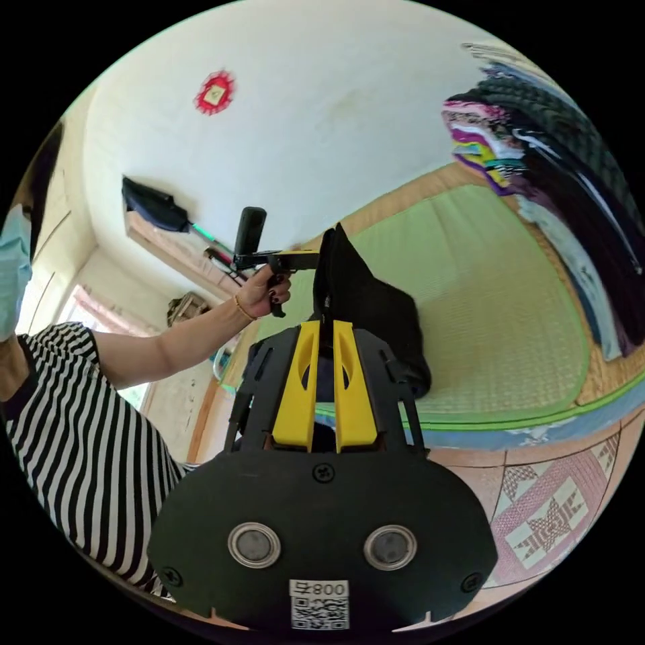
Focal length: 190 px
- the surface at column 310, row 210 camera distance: 1151 millimetres
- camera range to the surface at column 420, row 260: 559 millimetres
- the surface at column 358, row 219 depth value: 1012 millimetres
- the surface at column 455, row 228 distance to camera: 504 millimetres
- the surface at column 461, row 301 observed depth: 406 millimetres
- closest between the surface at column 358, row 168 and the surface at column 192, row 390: the surface at column 358, row 168
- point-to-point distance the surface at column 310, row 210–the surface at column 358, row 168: 438 millimetres
